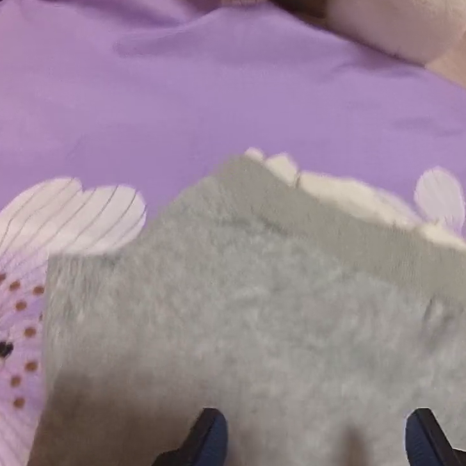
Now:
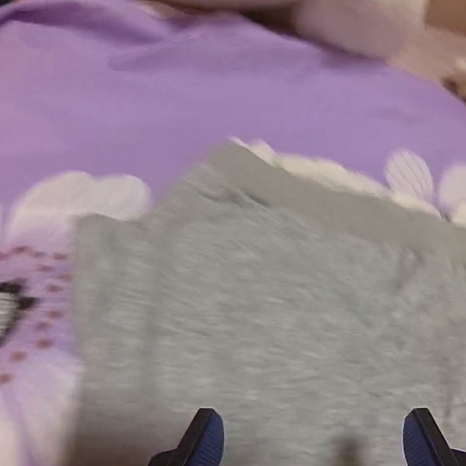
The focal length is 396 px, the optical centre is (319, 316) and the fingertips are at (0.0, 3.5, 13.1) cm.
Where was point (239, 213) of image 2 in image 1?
[247, 242]
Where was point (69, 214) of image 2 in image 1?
[52, 236]
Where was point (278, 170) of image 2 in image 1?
[297, 191]
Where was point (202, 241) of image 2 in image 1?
[203, 273]
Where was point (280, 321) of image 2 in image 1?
[287, 382]
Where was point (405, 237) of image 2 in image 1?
[435, 281]
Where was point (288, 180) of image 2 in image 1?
[307, 205]
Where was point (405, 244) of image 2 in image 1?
[435, 291]
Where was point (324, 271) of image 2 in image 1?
[339, 318]
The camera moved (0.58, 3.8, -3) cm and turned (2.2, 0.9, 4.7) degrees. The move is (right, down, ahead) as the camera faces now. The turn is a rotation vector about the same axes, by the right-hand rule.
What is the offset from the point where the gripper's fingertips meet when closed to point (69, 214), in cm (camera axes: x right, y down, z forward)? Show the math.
Same point in image 1: (52, 236)
Lens distortion: too large to triangulate
Estimated depth ~ 20.8 cm
Right of the camera ~ -15.8 cm
Down from the camera ~ -6.5 cm
Offset = (right, down, depth) - fingertips = (-15.8, -6.5, 20.8) - (0.0, 3.5, 13.1) = (-15.8, -10.0, 7.7) cm
Between the fingers? no
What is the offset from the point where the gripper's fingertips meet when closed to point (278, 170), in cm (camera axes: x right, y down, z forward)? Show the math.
Same point in image 1: (297, 191)
Lens distortion: too large to triangulate
Estimated depth ~ 26.8 cm
Right of the camera ~ -2.9 cm
Down from the camera ~ -10.4 cm
Offset = (right, down, depth) - fingertips = (-2.9, -10.4, 26.8) - (0.0, 3.5, 13.1) = (-2.9, -13.9, 13.7) cm
Between the fingers? no
